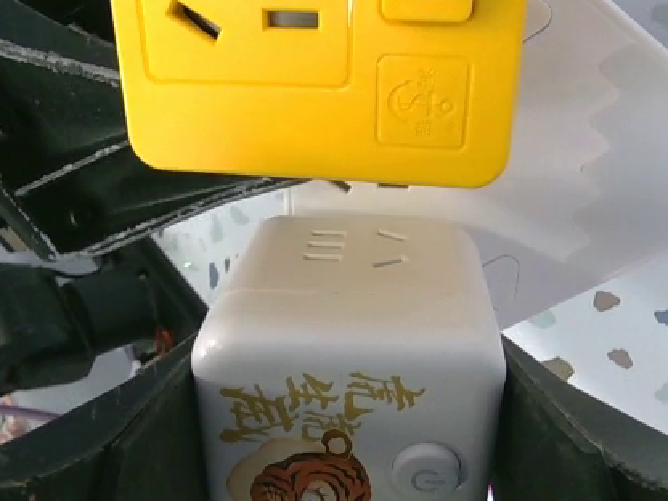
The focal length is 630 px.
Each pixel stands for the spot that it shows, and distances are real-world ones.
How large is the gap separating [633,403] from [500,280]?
131 millimetres

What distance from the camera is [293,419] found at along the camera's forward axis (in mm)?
112

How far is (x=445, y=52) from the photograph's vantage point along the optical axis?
0.09 meters

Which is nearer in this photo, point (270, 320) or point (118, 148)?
point (270, 320)

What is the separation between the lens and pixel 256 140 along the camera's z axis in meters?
0.10

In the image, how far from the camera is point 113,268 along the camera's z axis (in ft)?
1.67

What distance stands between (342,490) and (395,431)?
0.054ft

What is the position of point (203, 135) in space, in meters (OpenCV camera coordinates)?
(-0.020, -0.018, 0.100)

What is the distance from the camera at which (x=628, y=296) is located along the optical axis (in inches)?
9.47

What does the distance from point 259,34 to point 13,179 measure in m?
0.10

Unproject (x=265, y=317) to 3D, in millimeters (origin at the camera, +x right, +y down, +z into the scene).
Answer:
(-12, 12, 112)

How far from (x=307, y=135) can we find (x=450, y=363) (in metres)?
0.04

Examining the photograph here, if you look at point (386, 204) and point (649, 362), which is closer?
point (386, 204)

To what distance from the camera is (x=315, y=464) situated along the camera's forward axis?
0.376 feet

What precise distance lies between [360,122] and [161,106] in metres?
0.03

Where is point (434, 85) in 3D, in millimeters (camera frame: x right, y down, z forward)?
(14, -23, 87)

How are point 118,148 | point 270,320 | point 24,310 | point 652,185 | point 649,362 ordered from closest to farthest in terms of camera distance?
point 270,320
point 652,185
point 118,148
point 649,362
point 24,310

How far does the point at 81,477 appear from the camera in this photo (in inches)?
2.81

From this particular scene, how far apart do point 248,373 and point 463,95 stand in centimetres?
5.8

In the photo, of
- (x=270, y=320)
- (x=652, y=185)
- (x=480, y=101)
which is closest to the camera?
(x=480, y=101)

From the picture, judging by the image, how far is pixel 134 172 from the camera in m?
0.17

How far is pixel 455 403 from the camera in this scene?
0.353ft

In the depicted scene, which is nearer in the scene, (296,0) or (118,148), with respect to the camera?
(296,0)
